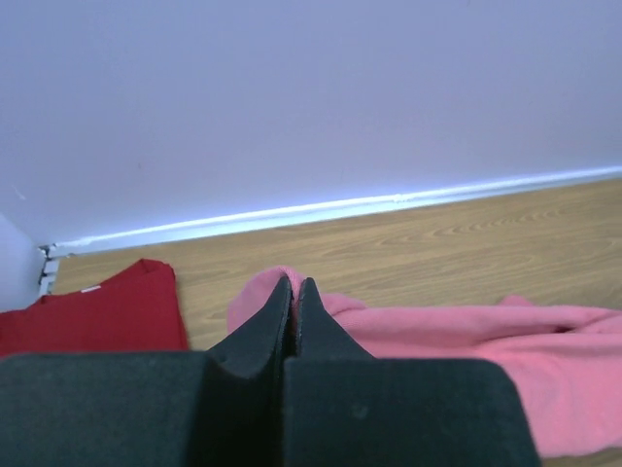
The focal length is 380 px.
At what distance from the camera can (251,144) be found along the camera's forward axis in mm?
547

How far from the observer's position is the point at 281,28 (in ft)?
1.395

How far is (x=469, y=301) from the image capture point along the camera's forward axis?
56.4 cm

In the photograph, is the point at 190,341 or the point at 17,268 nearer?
the point at 190,341

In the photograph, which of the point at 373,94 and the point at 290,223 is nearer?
the point at 373,94

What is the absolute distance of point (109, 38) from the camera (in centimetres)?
40.0

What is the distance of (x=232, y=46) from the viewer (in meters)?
0.431

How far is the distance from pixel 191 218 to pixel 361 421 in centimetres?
65.2

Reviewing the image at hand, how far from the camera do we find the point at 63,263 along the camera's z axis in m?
0.602

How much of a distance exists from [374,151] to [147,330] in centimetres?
42.1

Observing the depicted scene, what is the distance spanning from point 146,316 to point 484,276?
0.501m

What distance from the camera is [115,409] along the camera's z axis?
3.0 cm

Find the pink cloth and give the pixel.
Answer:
(457,336)

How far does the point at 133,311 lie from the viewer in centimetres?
51.8

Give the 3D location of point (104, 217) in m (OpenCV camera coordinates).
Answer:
(-0.336, -0.033, 0.607)

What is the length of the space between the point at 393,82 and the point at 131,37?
31.9 centimetres

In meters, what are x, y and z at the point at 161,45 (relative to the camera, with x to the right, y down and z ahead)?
(-0.168, -0.213, 0.416)

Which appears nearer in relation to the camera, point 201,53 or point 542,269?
point 201,53
